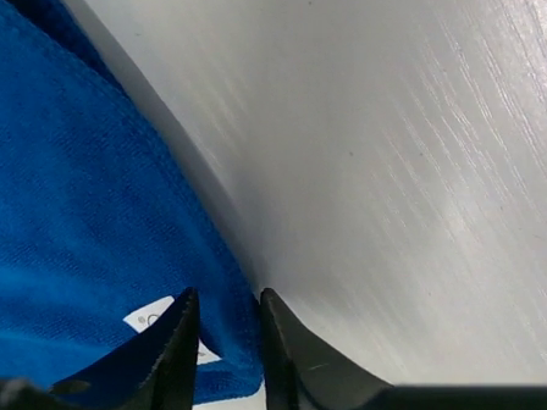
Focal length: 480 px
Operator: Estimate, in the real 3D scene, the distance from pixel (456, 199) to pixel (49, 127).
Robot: about 4.8 inches
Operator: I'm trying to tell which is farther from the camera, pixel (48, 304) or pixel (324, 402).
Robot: pixel (48, 304)
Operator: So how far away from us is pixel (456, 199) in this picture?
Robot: about 5.1 inches
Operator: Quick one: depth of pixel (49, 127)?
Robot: about 5.7 inches
